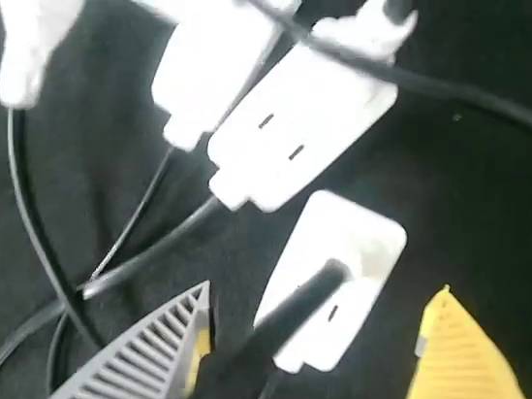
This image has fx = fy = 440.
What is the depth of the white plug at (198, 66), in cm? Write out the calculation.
Real size ~ 2.2 cm
Endpoints: (167, 47), (240, 92)
Size in the image = sqrt((240 - 167)**2 + (92 - 47)**2) = 86 px
Distance = focal length * real size / size in the image = 440 * 2.2 / 86 = 11.3 cm
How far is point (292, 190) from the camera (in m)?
0.12
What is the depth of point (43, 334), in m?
0.16
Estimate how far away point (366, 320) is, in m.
0.15
